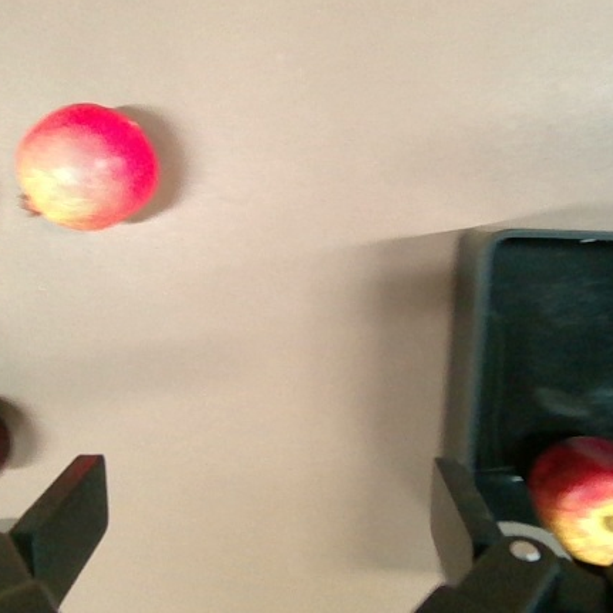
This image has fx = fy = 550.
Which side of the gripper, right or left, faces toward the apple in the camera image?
right
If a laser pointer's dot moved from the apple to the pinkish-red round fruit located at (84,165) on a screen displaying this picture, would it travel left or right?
left
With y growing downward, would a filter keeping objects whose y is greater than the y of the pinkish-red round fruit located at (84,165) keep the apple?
yes
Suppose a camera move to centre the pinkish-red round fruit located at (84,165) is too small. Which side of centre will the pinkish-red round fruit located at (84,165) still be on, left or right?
left
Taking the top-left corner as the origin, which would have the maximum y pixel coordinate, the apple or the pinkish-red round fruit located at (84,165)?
the apple
